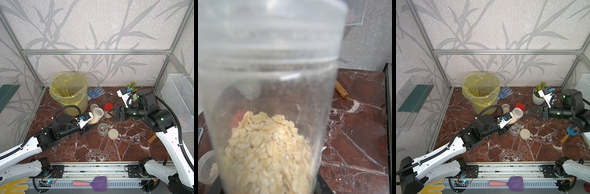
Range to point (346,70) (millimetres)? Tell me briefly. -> The camera is 638 millimeters from point (346,70).
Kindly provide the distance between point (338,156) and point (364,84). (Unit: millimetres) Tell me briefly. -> It comes to 314 millimeters.
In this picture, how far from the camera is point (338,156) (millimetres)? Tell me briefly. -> About 373 millimeters.
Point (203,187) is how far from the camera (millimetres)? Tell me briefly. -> Close to 327 millimeters.
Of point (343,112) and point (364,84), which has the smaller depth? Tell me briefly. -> It's point (343,112).
